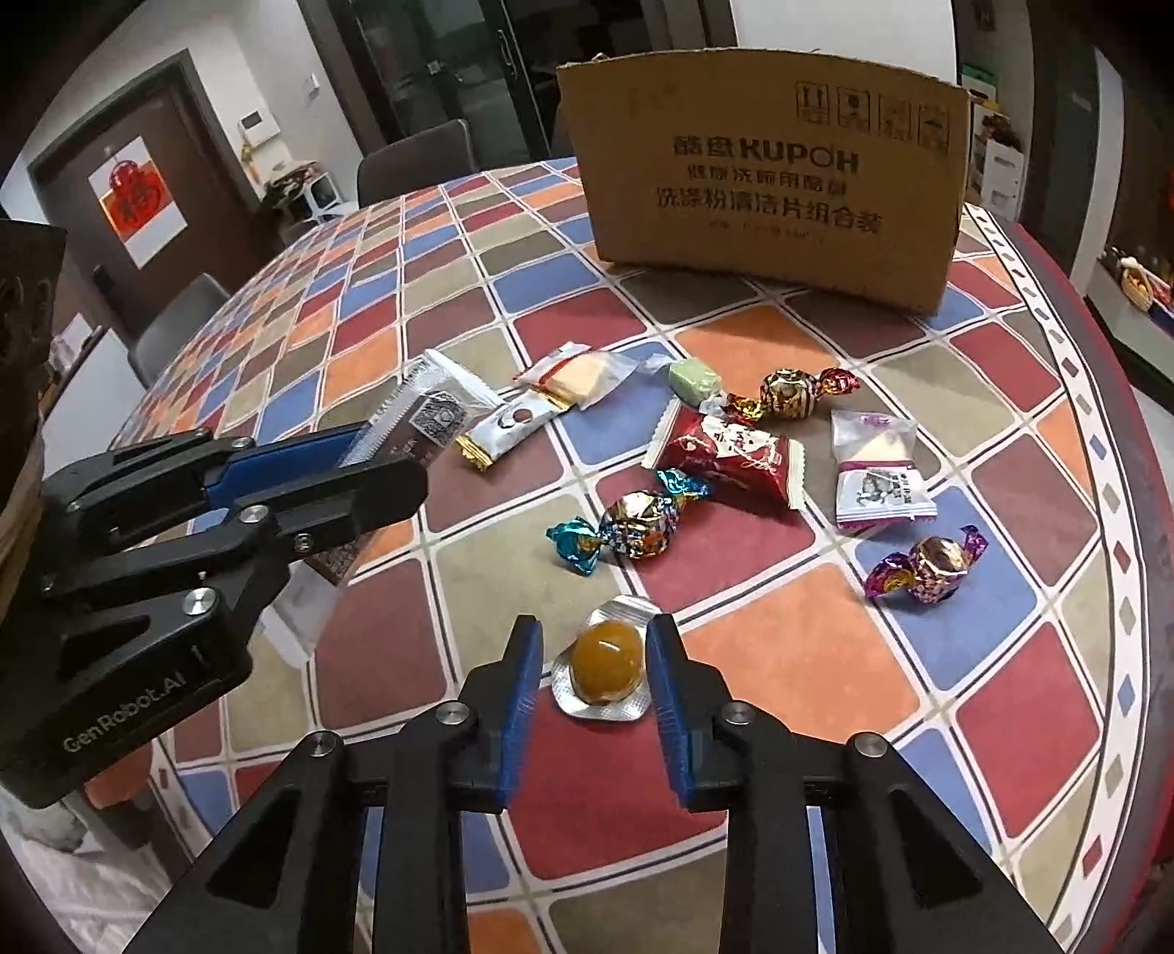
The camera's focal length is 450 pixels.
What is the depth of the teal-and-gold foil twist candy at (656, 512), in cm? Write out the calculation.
Real span ≈ 5.9 cm
Edge pixels: (566, 561), (707, 486)
Apparent span = √((707 - 566)² + (561 - 486)²) = 160 px
Distance from the camera = focal length · real span / apparent span = 450 · 5.9 / 160 = 16.6 cm
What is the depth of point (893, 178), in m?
0.14
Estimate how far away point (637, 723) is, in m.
0.14
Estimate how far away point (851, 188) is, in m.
0.16
